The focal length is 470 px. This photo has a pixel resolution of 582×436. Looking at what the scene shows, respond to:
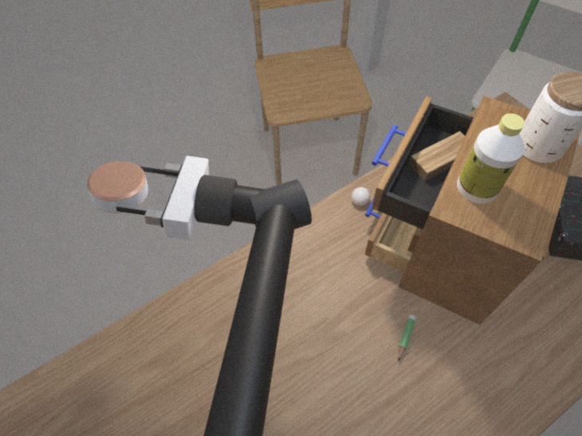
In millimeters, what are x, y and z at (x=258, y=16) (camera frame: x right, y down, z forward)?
(-130, -820, 1876)

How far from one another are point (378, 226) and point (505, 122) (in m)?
0.369

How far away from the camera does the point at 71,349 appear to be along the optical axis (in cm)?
92.0

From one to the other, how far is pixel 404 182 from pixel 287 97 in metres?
1.155

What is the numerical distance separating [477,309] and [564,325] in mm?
194

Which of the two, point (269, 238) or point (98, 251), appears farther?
point (98, 251)

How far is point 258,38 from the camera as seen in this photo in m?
1.960

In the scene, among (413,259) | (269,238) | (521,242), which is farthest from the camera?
(413,259)

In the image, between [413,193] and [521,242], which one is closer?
[521,242]

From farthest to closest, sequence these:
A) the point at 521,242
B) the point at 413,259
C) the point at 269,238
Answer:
the point at 413,259 > the point at 521,242 > the point at 269,238

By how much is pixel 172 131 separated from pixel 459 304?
1.922m

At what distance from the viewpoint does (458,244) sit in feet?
2.516

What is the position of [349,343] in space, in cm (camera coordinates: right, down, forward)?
(11.5, 24.7, 91.8)

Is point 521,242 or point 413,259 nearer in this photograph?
point 521,242

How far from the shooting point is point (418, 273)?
2.950 ft

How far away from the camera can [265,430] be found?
83.7 centimetres

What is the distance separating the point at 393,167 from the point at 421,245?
14.4 centimetres

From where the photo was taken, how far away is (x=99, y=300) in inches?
76.91

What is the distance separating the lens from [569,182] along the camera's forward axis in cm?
103.7

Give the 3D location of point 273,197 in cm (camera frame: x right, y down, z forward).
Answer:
(-2.6, -3.1, 67.9)

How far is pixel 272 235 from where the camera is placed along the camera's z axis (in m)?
0.624

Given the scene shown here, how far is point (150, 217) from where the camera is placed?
0.666 m

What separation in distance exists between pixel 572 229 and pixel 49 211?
212.3cm
